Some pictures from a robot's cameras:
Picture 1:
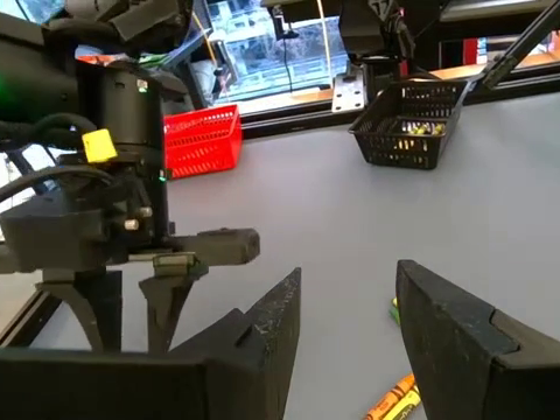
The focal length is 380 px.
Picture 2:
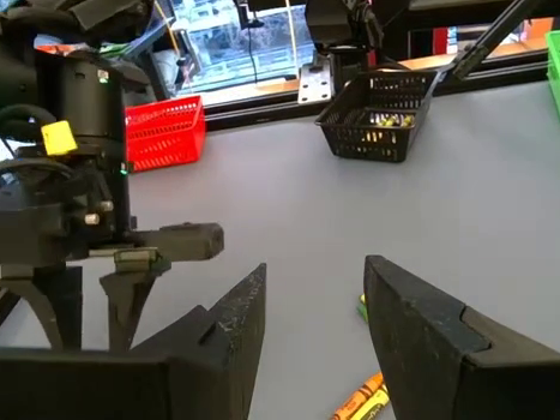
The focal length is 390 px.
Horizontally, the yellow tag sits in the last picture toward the left.
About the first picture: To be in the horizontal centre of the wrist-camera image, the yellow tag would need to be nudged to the right.
